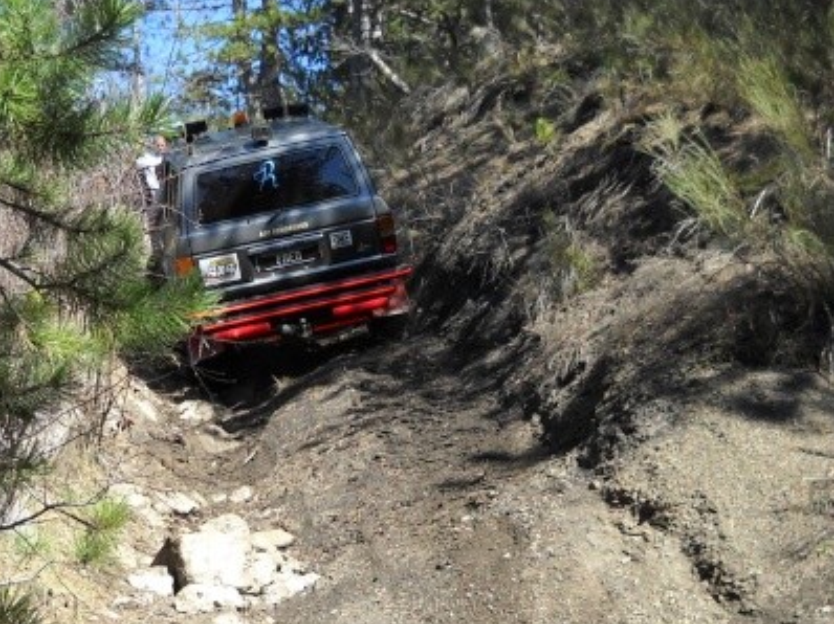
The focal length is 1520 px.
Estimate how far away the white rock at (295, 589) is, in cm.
781.6
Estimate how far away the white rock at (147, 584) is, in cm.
776.2
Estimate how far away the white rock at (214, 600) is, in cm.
760.9
